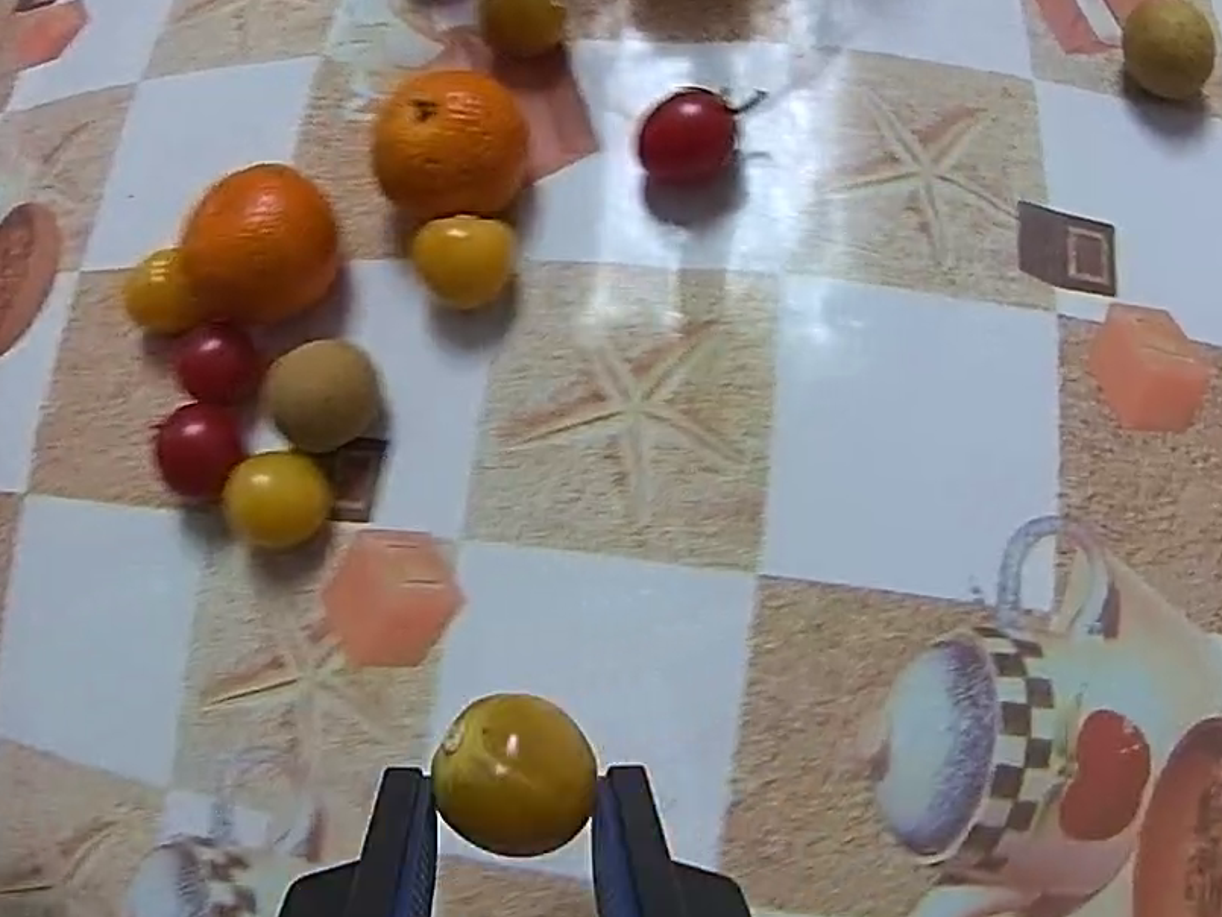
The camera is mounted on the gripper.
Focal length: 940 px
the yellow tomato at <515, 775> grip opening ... 22mm
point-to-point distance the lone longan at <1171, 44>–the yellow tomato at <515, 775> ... 219mm
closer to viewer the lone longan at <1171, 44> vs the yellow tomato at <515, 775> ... The yellow tomato
